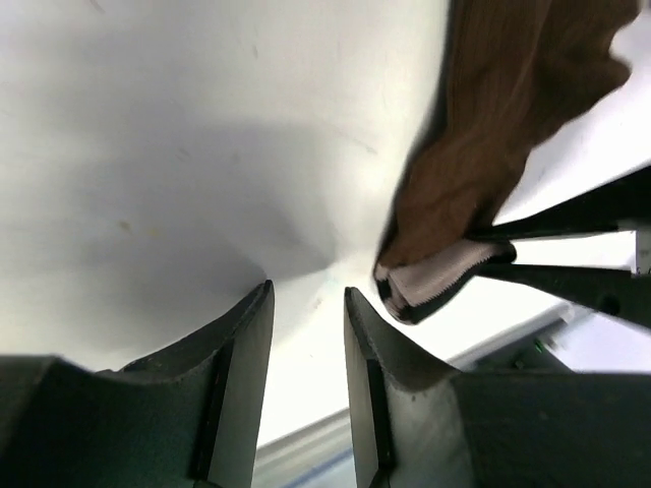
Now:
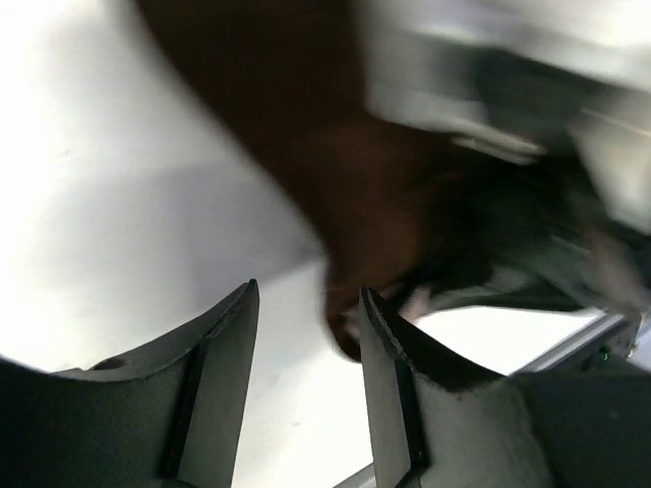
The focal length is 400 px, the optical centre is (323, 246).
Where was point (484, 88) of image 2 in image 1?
moved
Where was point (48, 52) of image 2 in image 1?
out of view
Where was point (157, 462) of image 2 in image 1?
on the gripper
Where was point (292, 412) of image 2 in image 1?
[314, 343]
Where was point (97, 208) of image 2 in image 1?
[263, 16]
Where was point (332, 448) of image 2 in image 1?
[325, 388]
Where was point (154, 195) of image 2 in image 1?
[325, 31]
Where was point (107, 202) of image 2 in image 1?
[277, 14]
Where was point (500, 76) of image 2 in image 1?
moved
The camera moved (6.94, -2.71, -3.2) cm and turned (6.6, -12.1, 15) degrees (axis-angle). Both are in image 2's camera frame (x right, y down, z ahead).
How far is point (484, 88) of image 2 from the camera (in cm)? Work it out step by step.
Same point in image 1: it moved, so can't triangulate
Estimated depth ≈ 6.7 cm
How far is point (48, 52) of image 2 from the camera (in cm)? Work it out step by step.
Same point in image 1: out of view, so can't triangulate
Estimated depth ≈ 11.0 cm
